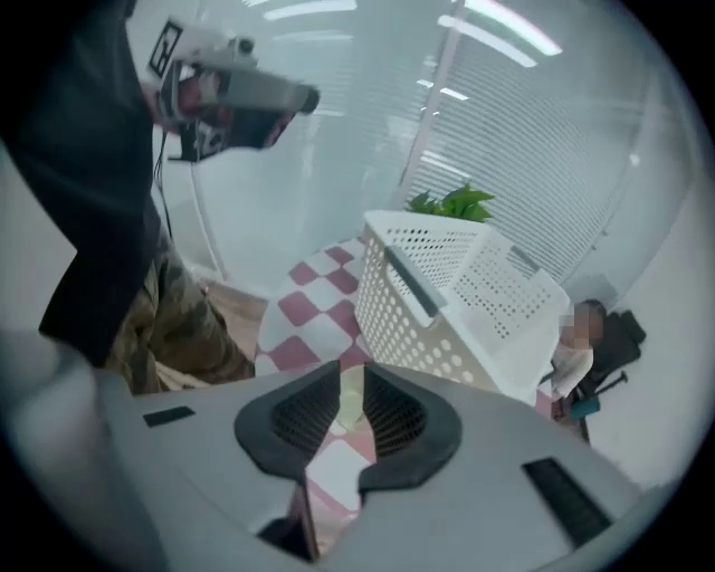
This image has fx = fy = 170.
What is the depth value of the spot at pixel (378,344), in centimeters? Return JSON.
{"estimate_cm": 26.8}

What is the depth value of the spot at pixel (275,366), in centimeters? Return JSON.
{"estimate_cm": 26.0}

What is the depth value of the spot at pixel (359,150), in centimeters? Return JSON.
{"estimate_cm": 51.2}

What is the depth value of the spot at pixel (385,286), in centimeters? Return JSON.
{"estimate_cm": 20.4}

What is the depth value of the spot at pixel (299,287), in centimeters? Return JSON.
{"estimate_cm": 39.3}

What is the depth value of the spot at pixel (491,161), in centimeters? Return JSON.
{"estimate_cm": 42.2}

